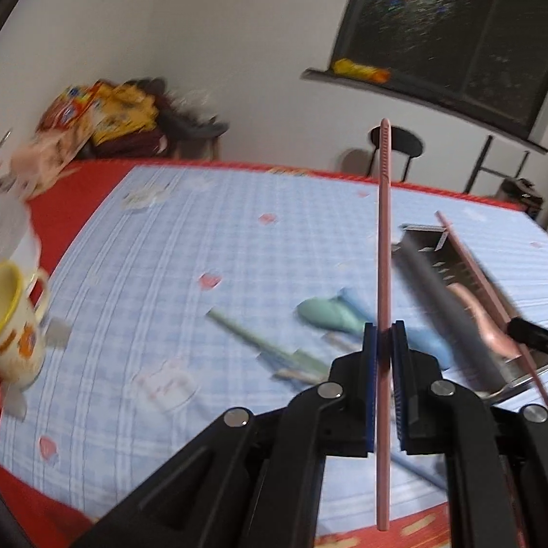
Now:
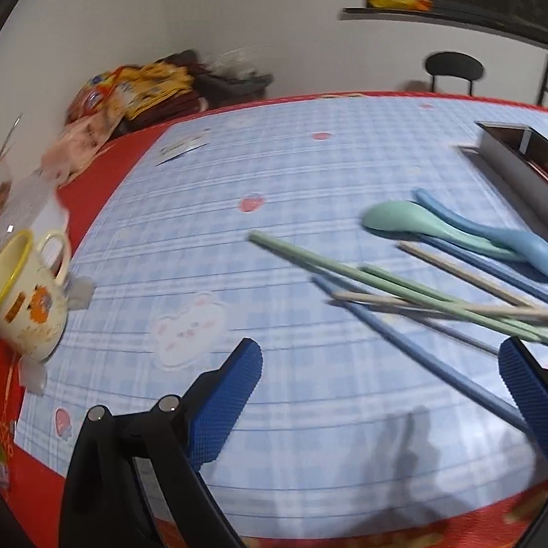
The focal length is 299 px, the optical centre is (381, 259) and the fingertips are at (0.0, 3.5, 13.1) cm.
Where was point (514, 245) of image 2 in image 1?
[415, 342]
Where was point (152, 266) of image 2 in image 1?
[125, 322]
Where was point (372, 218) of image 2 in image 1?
[306, 311]
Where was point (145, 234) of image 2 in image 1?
[115, 288]
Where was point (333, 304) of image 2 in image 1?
[276, 378]
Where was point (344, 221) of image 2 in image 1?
[285, 309]
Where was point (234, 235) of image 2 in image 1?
[196, 308]
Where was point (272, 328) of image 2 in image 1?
[231, 393]
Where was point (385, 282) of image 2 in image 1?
[314, 366]
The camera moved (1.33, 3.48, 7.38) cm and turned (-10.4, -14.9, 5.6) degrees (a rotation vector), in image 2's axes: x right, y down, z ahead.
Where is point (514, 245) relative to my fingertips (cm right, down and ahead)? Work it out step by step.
Match in image 1: (415, 342)
Lens distortion: too large to triangulate
Depth by eye ≈ 22.0 cm
Right of the camera ≈ 10.6 cm
Down from the camera ≈ -1.1 cm
Offset = (right, down, depth) − fingertips = (10.6, -1.1, 22.0) − (0.0, 3.5, 13.1) = (10.6, -4.6, 8.9) cm
Between the fingers? no
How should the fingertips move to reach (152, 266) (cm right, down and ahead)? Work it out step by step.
Match in image 1: (125, 322)
Lens distortion: too large to triangulate
Depth by eye ≈ 20.4 cm
Right of the camera ≈ -20.0 cm
Down from the camera ≈ 0.6 cm
Offset = (right, down, depth) − fingertips = (-20.0, 0.6, 20.4) − (0.0, 3.5, 13.1) = (-20.0, -2.9, 7.3) cm
Between the fingers? no
